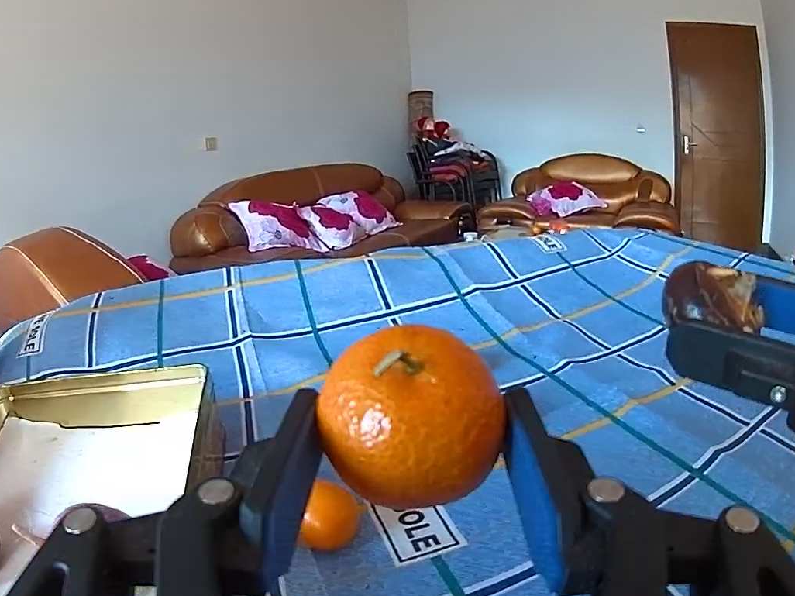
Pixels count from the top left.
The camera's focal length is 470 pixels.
(1) The dark brown fruit at [715, 294] is how far from the camera? Roughly is fine.
Solution: About 12cm from the camera.
(2) What width must the gripper clear to close on the tangerine at [409, 406]? Roughly is fine.
Solution: 4cm wide.
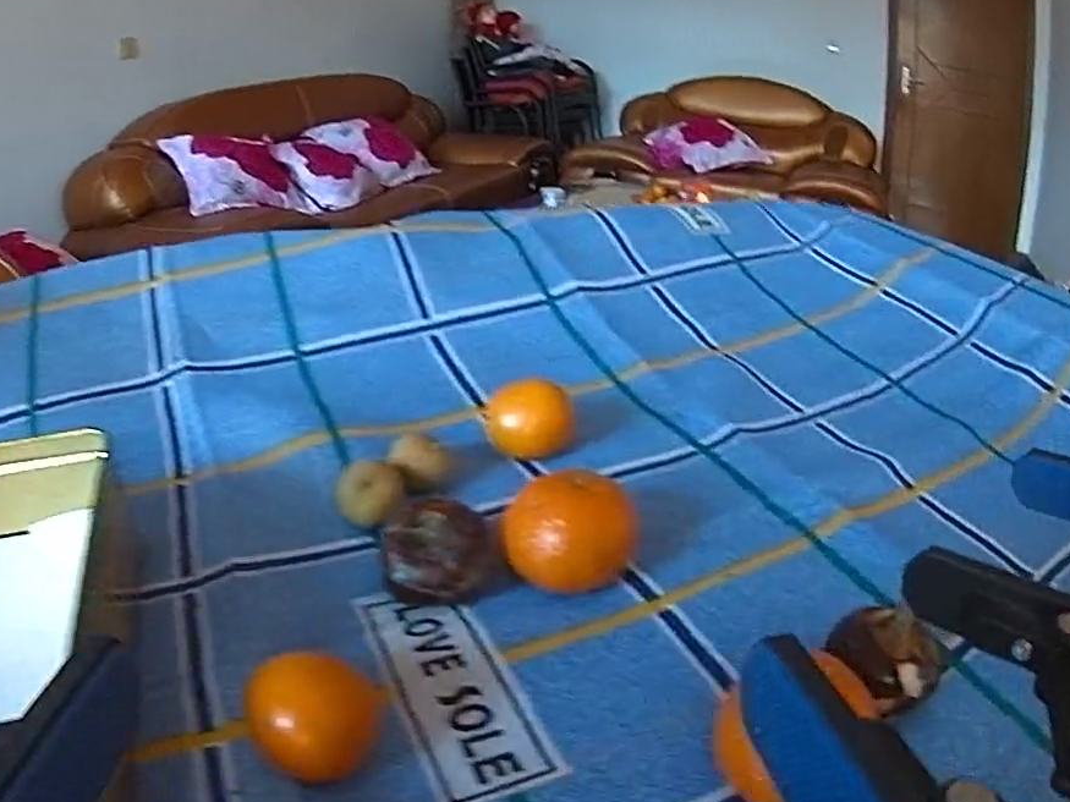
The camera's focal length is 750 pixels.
(3) The dark brown fruit at [442, 554] is how far from the camera? Roughly is fine.
Solution: About 25cm from the camera.
(4) What width must the gripper clear to close on the dark brown fruit at [442, 554]? Roughly is fine.
Solution: 4cm wide.
